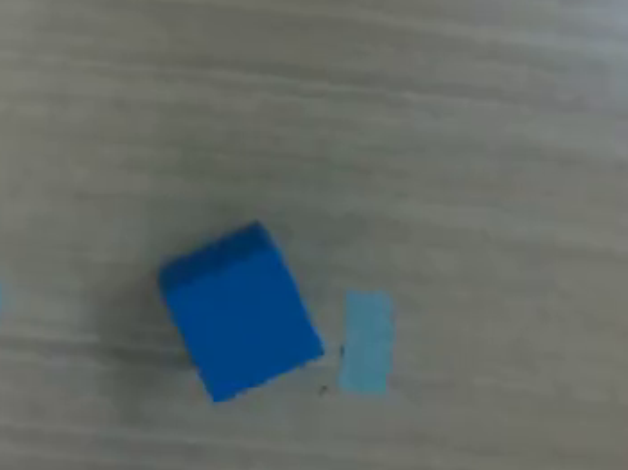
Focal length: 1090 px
gripper aperture needed for the blue cube (millimetres)? No need to be exact.
Answer:
24
